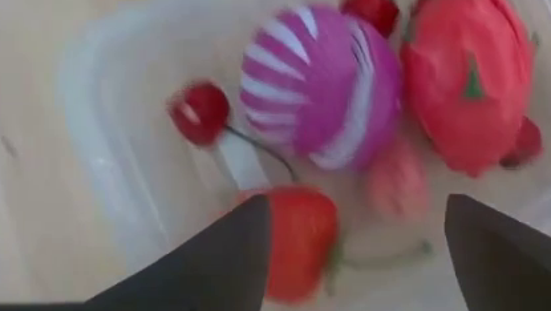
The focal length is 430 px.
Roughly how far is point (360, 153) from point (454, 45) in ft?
0.158

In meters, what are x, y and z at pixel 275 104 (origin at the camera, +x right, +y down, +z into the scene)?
(0.000, -0.017, 0.139)

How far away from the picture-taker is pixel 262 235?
9.3 cm

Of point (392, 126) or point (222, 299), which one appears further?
point (392, 126)

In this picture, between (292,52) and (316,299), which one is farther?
(316,299)

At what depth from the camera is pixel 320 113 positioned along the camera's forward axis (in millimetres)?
138

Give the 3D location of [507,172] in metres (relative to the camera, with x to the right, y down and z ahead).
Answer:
(0.102, 0.008, 0.179)

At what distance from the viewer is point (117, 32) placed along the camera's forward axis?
18.2cm

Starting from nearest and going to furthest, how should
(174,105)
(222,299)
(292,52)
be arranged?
(222,299) < (292,52) < (174,105)

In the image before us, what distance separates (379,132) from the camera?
144mm

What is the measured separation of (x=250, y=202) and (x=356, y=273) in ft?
0.299

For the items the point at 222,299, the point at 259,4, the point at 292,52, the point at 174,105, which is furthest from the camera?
the point at 259,4

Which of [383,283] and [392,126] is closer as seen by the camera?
[392,126]

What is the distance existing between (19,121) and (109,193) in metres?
0.045

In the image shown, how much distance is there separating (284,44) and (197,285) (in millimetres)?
90

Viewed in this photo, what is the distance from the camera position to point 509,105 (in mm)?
134

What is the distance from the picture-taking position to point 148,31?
18.3 centimetres

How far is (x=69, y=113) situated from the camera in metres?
0.179

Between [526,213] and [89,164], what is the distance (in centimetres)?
18.3

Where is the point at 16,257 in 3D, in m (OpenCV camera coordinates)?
(-0.096, 0.038, 0.174)

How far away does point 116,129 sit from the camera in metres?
0.179

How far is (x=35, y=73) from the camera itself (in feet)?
0.592
